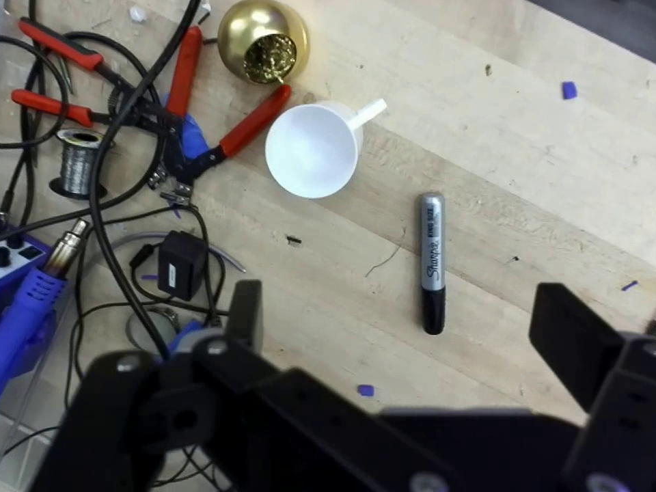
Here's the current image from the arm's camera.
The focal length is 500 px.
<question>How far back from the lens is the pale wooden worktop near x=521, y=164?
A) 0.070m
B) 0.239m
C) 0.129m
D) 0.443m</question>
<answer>D</answer>
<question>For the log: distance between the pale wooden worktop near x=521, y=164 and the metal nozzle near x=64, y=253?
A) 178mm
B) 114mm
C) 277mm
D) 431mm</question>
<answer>D</answer>
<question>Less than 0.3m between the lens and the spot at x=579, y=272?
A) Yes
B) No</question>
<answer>B</answer>
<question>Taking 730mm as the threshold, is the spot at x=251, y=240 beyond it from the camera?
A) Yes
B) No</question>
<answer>B</answer>
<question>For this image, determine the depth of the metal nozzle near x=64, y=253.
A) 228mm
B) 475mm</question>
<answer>B</answer>
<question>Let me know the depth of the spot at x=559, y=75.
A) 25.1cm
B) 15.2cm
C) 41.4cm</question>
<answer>C</answer>
